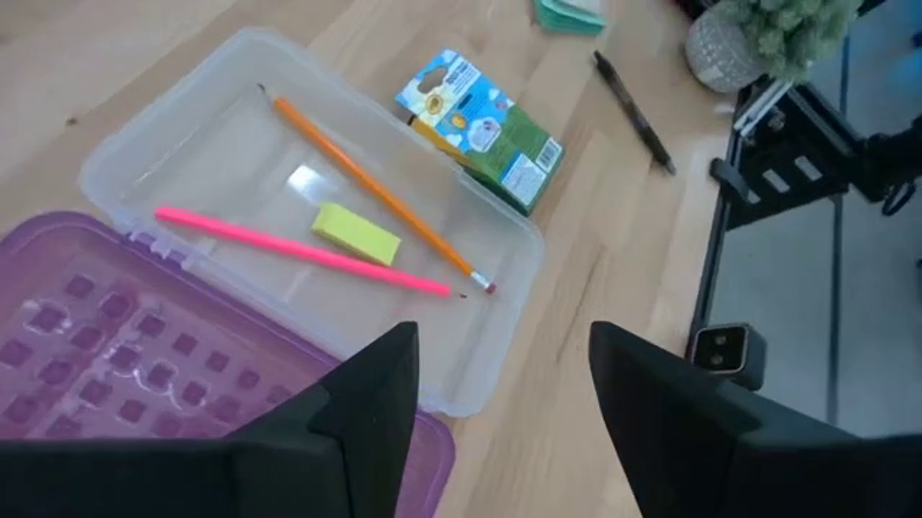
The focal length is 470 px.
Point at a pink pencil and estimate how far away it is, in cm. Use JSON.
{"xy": [296, 248], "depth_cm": 25.4}
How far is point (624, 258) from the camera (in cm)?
38.6
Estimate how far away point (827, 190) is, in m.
0.651
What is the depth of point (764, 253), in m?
1.999
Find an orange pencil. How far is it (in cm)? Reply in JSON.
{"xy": [376, 186], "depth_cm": 29.0}
